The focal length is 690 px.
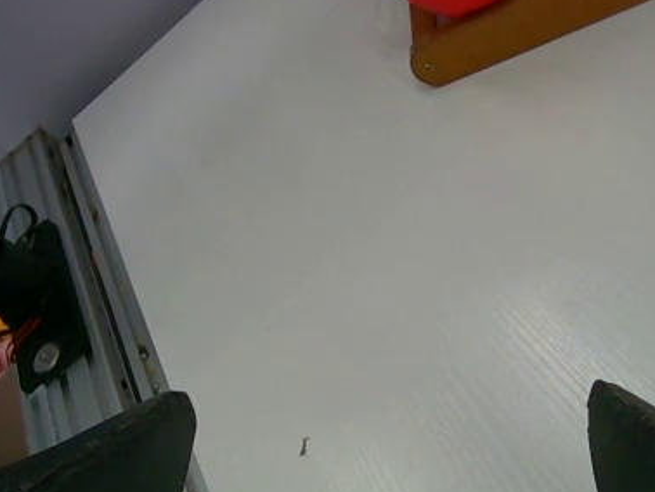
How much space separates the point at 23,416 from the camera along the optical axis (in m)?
0.58

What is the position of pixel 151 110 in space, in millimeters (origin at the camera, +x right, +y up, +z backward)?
(-177, 137, -745)

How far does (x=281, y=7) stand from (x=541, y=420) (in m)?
0.52

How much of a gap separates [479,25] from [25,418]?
467 millimetres

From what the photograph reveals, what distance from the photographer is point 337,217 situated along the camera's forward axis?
504mm

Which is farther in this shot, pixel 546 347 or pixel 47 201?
pixel 47 201

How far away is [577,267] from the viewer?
0.37 meters

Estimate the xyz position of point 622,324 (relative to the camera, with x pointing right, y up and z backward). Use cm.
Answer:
(15.4, -4.0, -33.9)

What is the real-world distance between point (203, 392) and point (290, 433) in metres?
0.09

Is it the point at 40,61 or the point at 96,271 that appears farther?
the point at 40,61

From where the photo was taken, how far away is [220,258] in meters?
0.55

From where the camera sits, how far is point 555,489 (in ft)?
1.03

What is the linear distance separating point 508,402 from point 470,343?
0.149ft

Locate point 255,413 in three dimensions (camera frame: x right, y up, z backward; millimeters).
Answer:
(-46, -109, -446)

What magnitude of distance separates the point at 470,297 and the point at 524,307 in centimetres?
3.6

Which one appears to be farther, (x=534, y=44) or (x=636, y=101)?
(x=534, y=44)

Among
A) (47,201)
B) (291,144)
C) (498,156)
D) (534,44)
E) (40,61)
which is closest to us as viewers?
(498,156)

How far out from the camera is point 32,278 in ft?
2.05

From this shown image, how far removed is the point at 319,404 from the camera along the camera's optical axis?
42.1cm

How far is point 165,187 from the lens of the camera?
65.1 centimetres

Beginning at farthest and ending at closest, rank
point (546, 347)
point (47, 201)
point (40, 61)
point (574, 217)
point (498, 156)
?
point (40, 61) → point (47, 201) → point (498, 156) → point (574, 217) → point (546, 347)

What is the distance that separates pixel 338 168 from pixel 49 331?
29.5 cm

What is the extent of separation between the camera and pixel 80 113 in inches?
34.64
